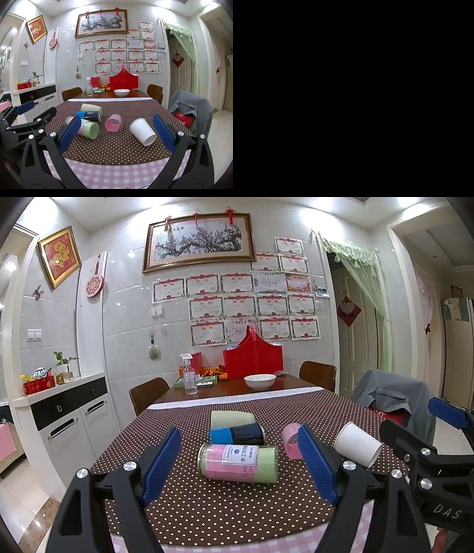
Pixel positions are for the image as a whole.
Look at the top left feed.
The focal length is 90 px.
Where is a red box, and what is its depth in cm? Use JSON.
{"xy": [124, 83], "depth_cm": 125.9}
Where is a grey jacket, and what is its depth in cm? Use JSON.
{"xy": [191, 107], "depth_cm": 49.5}
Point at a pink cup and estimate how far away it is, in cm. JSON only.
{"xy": [114, 123], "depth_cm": 34.2}
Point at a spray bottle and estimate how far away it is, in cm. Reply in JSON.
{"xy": [89, 88], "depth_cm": 99.5}
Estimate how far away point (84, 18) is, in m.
1.258
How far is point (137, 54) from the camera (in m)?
1.382
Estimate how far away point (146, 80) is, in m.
1.446
